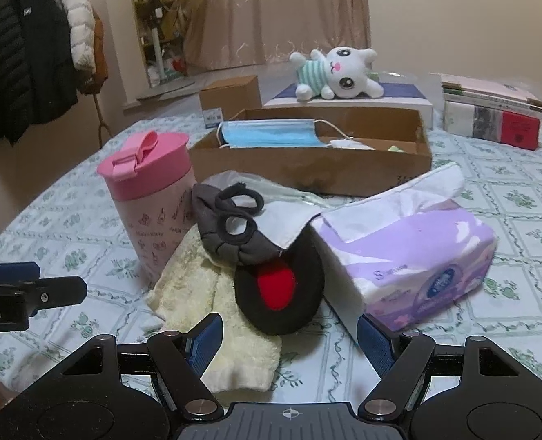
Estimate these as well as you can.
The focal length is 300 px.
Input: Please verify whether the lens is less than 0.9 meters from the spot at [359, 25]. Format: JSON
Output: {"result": false}
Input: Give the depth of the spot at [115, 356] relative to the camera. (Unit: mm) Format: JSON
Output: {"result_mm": 72}
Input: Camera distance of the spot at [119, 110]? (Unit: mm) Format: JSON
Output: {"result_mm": 1665}
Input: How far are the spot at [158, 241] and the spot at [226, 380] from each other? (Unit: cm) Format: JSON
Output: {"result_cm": 14.0}
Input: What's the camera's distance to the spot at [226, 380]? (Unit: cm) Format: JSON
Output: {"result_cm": 18.0}
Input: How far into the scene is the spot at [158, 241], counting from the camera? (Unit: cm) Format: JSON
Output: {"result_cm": 26.4}
